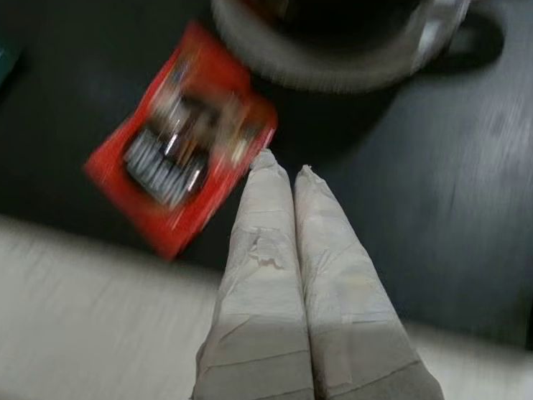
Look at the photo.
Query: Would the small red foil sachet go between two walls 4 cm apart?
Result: no
